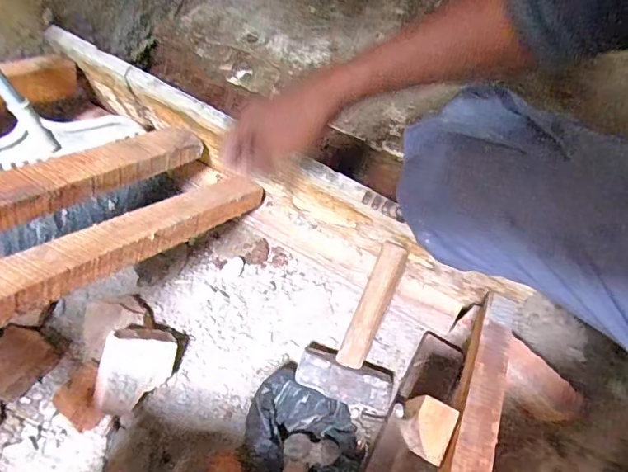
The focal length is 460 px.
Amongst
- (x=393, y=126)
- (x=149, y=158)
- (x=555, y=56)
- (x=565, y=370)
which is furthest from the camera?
(x=393, y=126)

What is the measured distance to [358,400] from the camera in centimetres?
60.7

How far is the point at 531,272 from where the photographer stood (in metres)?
0.451

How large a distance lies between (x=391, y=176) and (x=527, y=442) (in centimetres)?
47.2

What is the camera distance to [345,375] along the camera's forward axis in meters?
0.605

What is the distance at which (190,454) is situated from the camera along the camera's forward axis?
0.622 metres

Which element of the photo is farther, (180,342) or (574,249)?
(180,342)

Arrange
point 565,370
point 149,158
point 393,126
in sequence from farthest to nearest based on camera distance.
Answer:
1. point 393,126
2. point 565,370
3. point 149,158

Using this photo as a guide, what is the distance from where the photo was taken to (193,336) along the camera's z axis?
0.687 metres

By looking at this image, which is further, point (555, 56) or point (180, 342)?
point (180, 342)

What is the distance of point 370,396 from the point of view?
604 millimetres

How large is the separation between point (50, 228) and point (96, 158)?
0.208 m

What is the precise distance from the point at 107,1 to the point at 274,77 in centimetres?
31.0

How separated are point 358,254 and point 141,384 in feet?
1.165

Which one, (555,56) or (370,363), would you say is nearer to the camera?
(555,56)

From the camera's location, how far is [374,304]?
0.598 metres

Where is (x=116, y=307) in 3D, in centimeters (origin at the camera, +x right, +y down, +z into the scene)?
(-28.6, 10.3, 66.8)

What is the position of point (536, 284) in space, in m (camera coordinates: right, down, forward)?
(0.220, 0.048, 0.455)

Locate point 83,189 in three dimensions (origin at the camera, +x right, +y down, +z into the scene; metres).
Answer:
(-0.261, -0.053, 0.521)

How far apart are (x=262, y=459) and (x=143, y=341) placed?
0.719 feet

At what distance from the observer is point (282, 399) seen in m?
0.606

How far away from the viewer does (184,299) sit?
710 mm

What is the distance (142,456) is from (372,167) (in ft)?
1.931
